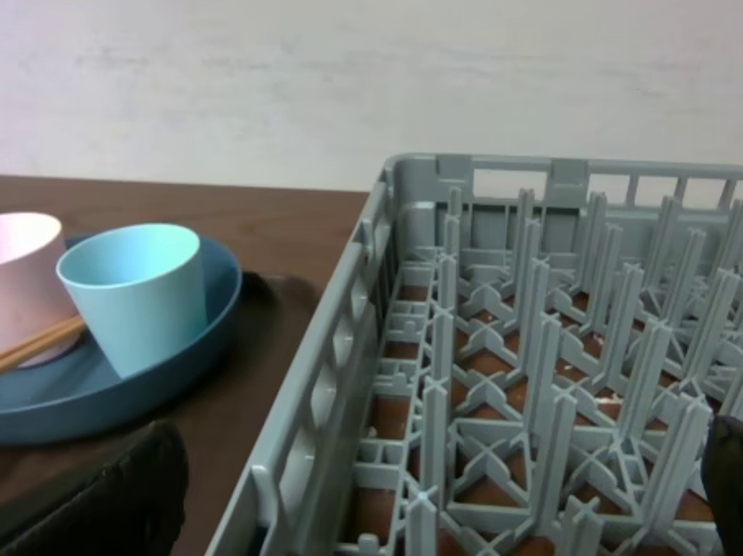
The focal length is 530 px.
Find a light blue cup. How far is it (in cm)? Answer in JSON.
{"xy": [122, 304], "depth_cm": 28.5}
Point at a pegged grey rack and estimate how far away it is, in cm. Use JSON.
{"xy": [432, 466], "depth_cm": 24.8}
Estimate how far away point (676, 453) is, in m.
0.23
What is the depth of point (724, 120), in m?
0.54
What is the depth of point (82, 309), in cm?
29.0
